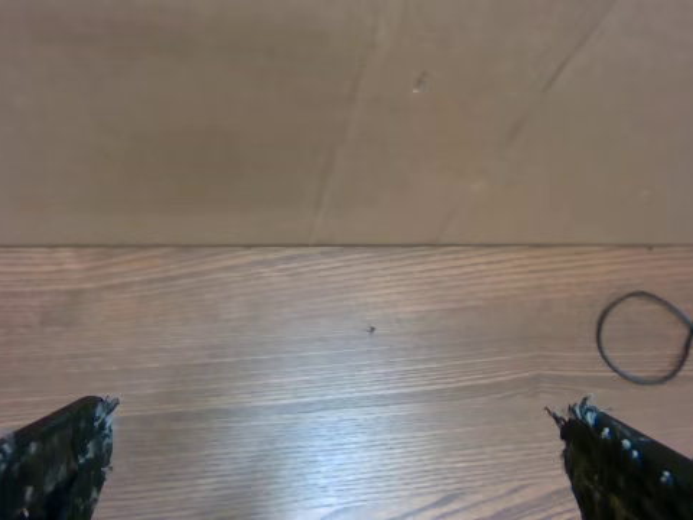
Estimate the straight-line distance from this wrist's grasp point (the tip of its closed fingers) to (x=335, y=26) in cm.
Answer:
25.4

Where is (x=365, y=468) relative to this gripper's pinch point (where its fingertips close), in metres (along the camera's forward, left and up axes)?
(0.330, -0.019, -0.156)

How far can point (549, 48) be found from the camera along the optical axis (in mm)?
310

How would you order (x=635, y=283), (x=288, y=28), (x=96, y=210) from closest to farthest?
(x=288, y=28), (x=96, y=210), (x=635, y=283)

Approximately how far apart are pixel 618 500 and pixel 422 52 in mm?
285

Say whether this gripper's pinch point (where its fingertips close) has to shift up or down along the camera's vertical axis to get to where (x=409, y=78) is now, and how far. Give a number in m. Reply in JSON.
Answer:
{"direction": "up", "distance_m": 0.158}

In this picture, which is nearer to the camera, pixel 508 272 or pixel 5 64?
pixel 5 64

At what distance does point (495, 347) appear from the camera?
1.655ft

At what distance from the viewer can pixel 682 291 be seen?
58.9cm

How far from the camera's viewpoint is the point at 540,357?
1.672 ft

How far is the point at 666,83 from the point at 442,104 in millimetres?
171

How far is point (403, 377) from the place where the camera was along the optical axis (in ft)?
1.540

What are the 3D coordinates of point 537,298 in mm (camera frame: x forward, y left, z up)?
(542, -221, -44)

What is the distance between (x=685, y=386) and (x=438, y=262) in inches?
12.40

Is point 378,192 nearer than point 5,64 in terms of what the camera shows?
No

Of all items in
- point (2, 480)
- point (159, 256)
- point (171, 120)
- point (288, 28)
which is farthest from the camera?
point (159, 256)

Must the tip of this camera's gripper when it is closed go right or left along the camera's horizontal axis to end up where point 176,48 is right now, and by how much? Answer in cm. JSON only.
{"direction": "left", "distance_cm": 10.1}

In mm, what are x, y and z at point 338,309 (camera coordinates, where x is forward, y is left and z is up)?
(488, 8, -52)

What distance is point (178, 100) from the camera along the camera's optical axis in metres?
0.317

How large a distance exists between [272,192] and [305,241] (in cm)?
9.5

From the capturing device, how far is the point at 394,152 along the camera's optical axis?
39.1 centimetres

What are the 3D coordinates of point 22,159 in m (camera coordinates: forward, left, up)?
(0.350, 0.244, 0.076)

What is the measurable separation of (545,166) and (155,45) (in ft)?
1.107

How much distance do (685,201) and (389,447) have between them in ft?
1.386

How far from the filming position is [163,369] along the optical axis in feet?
1.405

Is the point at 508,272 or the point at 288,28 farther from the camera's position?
the point at 508,272

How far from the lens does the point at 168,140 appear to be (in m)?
0.349
